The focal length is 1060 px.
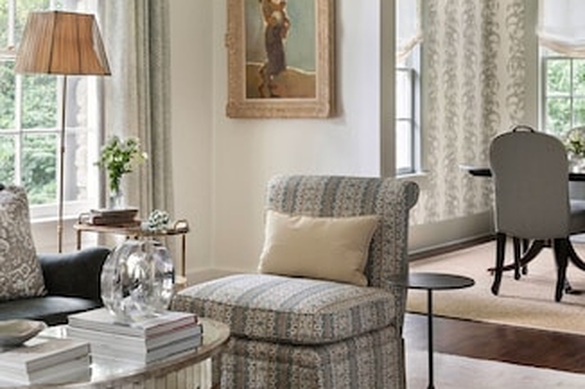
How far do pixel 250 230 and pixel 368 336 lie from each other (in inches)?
105

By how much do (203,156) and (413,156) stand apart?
7.86 feet

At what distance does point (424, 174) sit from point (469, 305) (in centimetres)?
230

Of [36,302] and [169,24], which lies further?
[169,24]

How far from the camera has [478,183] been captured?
9.20m

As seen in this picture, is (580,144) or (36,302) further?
(580,144)

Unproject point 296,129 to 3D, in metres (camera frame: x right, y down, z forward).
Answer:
(0.03, -0.38, 6.23)

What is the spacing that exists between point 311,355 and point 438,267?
4.09m

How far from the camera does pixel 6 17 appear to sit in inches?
206

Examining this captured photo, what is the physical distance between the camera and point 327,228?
4099mm

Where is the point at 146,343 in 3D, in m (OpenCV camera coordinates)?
(-0.41, 0.41, 2.97)

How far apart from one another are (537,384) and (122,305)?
83.4 inches

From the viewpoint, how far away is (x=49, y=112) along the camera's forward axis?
5.51 metres

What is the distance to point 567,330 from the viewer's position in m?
5.61

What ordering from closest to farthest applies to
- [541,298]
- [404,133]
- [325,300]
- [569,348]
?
[325,300] → [569,348] → [541,298] → [404,133]

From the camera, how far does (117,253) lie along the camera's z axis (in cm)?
317

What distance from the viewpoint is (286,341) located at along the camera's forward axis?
3.68 meters

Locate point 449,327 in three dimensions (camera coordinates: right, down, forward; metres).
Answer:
(0.82, 0.69, 5.66)

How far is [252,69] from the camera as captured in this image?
631cm

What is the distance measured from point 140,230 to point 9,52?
1157 millimetres

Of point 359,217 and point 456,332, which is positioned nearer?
point 359,217

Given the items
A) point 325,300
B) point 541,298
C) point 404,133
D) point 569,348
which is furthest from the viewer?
point 404,133

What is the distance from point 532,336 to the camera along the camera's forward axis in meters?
5.47
